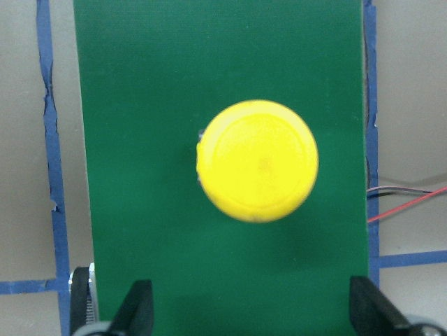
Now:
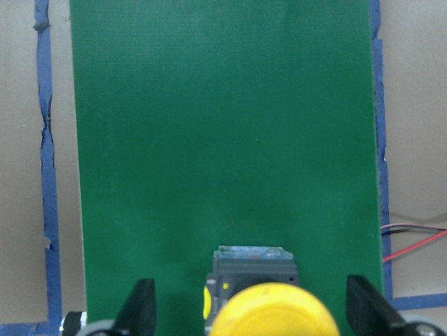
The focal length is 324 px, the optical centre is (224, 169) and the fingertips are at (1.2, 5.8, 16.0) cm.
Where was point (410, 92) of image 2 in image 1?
[402, 59]
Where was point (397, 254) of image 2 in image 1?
[384, 214]
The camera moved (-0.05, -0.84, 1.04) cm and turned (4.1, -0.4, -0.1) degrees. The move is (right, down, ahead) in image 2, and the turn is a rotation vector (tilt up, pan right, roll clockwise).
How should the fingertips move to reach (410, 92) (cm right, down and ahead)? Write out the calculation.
In image 1: (402, 59)
Lens distortion: small
Without the rotation = (402, 59) rotated by (-4.1, 0.4, 0.1) degrees = (401, 84)
Shift in x = 401 - 410 = -9 px, too small to triangulate
Estimated depth ~ 23.6 cm
Right of the camera = (x - centre x) * depth / focal length = (410 - 224) * 23.6 / 324 = 13.5 cm
Down from the camera = (y - centre y) * depth / focal length = (92 - 169) * 23.6 / 324 = -5.6 cm
Offset = (right, down, depth) - fingertips = (13.5, -5.6, 23.6) - (1.2, 5.8, 16.0) = (12.3, -11.4, 7.6) cm
Between the fingers? no
